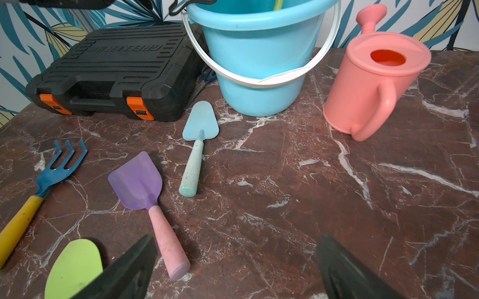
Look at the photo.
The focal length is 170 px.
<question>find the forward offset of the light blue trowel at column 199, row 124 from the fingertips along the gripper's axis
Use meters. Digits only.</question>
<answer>0.262</answer>
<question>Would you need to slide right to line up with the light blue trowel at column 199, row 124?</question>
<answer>No</answer>
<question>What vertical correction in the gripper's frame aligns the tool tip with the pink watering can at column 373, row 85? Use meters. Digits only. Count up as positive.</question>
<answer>0.056</answer>
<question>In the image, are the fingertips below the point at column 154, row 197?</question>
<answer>Yes</answer>
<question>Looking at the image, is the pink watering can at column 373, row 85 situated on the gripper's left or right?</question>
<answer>right</answer>
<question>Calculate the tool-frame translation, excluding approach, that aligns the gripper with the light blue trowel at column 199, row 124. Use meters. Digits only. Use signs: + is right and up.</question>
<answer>[-0.075, -0.025]</answer>
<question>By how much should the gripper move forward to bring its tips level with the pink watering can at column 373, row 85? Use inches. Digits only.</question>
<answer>6.9</answer>
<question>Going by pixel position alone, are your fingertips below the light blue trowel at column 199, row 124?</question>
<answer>Yes</answer>
